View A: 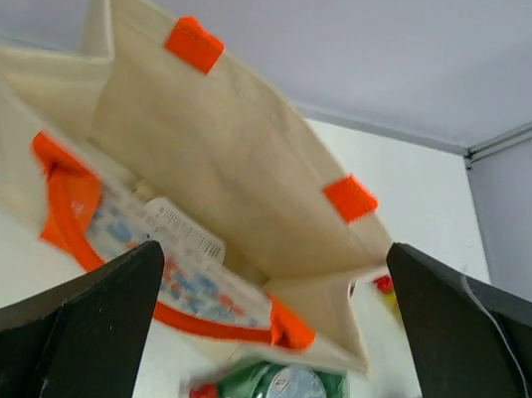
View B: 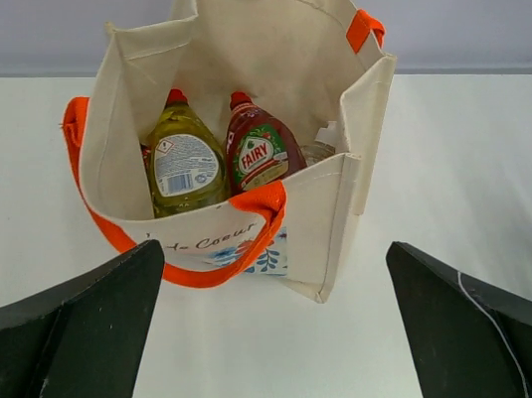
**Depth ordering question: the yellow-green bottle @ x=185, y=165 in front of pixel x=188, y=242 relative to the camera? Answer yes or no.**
no

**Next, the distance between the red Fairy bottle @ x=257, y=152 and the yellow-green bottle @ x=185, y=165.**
~8.2 cm

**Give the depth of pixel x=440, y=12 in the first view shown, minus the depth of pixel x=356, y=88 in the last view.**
15.9 cm

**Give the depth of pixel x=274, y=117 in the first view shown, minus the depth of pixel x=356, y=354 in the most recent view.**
-12.8 cm

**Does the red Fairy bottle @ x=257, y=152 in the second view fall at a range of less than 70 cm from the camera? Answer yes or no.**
yes

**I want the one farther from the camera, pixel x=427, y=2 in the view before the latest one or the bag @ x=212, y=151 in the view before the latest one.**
pixel x=427, y=2 in the view before the latest one

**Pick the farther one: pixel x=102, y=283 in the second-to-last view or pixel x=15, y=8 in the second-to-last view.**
pixel x=15, y=8 in the second-to-last view

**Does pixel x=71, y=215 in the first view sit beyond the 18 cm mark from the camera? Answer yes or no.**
yes

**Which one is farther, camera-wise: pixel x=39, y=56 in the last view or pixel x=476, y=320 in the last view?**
pixel x=39, y=56 in the last view

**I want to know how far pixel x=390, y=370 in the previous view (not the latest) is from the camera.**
~60.2 cm

